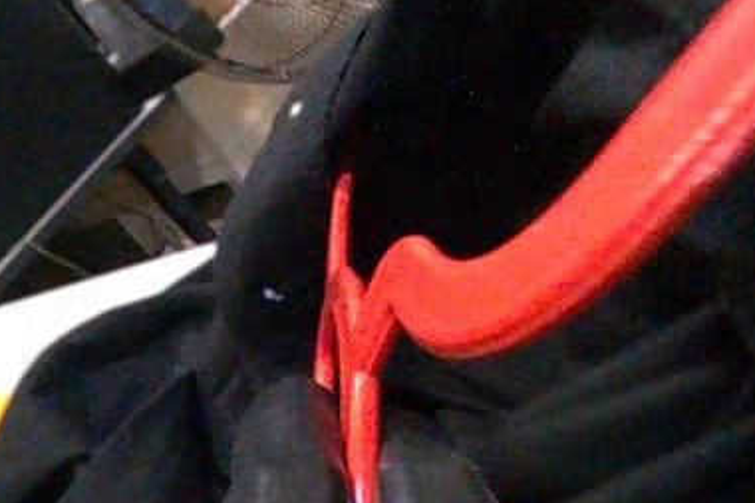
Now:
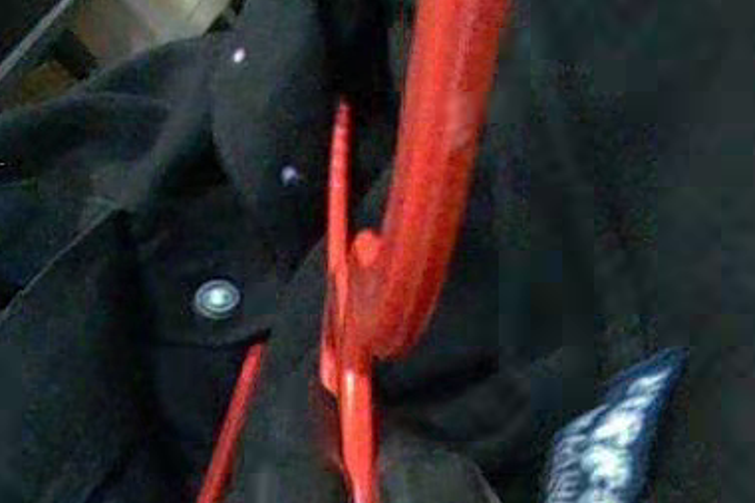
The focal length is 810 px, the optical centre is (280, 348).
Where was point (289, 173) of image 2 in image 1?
hidden
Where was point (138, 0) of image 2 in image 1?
[204, 116]
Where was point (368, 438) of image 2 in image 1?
on the gripper
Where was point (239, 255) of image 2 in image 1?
hidden
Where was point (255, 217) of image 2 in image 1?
hidden
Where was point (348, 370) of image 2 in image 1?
on the gripper
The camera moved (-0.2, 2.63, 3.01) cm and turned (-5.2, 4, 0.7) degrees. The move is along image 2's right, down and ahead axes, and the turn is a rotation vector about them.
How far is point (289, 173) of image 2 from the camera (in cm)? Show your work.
Same point in image 1: hidden, so can't triangulate
Estimated depth ~ 13.0 cm
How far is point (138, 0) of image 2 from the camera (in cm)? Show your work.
Same point in image 1: (204, 116)
Lens distortion: small
Without the rotation = (204, 116) rotated by (5.2, -4, -0.7) degrees = (140, 33)
Shift in y = 33 - 0 = 33 px
Pixels from centre = 33 - 348 = -315 px
Depth = (focal length * move down - pixels from centre * move ahead) / shift = (810 * 2.63 - (-315) * 3.01) / 33 = (2130.3 - (-948.15)) / 33 = 3078.45 / 33 = 93.3 cm
